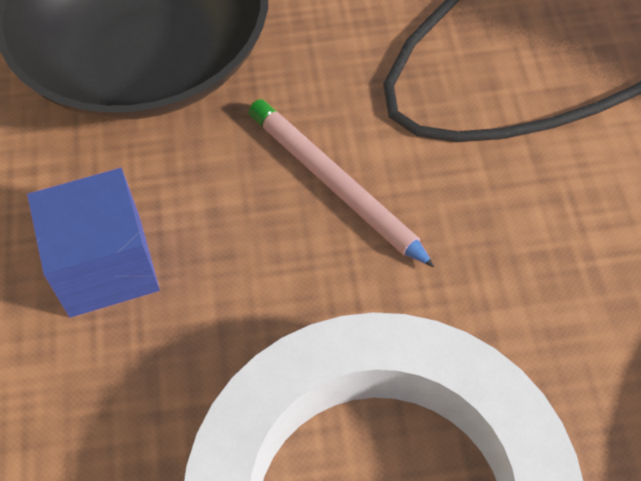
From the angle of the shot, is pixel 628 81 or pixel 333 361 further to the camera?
pixel 628 81

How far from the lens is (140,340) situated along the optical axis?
0.32 metres

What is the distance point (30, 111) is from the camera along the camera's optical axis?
1.199ft

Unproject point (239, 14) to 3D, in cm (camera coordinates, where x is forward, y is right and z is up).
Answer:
(37.1, -3.2, 9.0)

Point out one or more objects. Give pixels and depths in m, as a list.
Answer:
- block (92, 243): 0.297 m

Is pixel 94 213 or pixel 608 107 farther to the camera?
pixel 608 107

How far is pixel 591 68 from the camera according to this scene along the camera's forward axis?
37.0 cm

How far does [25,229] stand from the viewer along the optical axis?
33.8cm

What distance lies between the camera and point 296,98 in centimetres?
36.6

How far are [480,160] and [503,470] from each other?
0.400ft

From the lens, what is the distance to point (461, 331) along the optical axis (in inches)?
11.32

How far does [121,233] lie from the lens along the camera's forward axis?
299 mm

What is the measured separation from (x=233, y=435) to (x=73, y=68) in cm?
17.4

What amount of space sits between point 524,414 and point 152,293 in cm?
13.3

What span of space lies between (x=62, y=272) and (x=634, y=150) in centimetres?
21.2

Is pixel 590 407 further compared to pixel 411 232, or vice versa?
pixel 411 232

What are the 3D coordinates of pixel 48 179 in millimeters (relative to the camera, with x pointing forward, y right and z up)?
(349, -102, 23)

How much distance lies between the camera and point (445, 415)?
0.975ft
